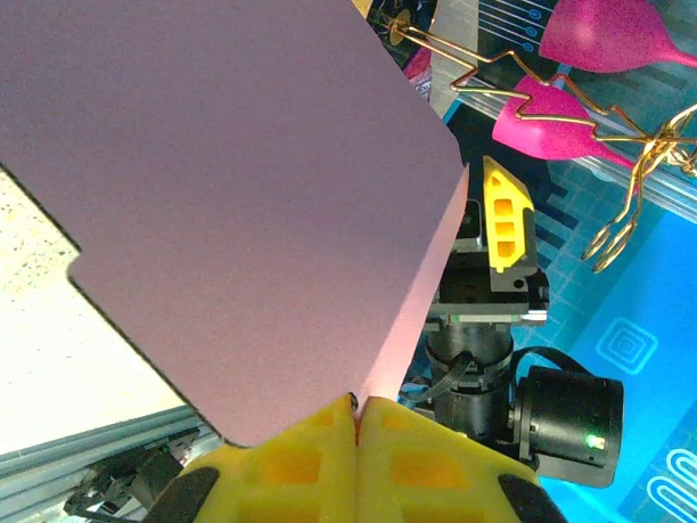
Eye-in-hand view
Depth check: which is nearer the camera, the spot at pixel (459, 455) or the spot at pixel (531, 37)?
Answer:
The spot at pixel (459, 455).
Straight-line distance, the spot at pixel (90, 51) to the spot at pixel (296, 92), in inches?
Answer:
1.9 inches.
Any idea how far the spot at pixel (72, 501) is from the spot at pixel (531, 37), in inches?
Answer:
33.1 inches.
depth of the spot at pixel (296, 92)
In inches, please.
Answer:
4.4 inches.
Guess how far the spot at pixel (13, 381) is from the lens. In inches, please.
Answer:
13.0 inches.
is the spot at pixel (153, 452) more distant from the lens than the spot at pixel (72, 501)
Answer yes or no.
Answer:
Yes.
